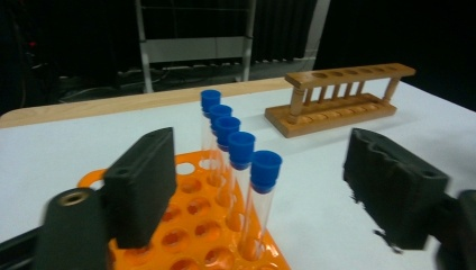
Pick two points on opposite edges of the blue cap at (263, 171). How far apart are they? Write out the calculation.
Physical size ≈ 1.1 cm
Endpoints: (250, 170), (277, 173)
Size in pixels = √((277 − 250)² + (173 − 170)²) = 27 px
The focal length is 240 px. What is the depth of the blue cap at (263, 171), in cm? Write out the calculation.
Depth = focal length × physical size ÷ size in pixels = 240 × 1.1 ÷ 27 = 9.8 cm
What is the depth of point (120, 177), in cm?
6.3
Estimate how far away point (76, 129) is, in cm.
33.2
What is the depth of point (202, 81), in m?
2.054
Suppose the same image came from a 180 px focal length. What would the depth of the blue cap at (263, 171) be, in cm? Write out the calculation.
Depth = focal length × physical size ÷ size in pixels = 180 × 1.1 ÷ 27 = 7.3 cm
